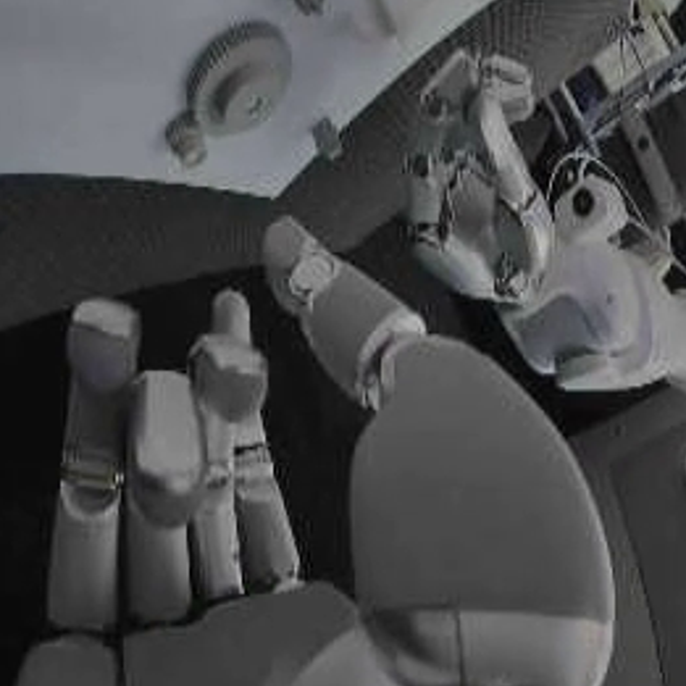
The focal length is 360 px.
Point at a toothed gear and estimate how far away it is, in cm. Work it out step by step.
Position in the image: (240, 74)
Endpoints: (239, 24), (239, 130)
Span in pixels = 130 − 24 = 106 px
True span ≈ 4.5 cm
Distance = focal length × true span ÷ span in pixels = 360 × 4.5 ÷ 106 = 15.3 cm
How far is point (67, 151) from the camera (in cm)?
13.5
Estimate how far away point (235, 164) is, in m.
0.24
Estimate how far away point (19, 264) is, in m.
0.17
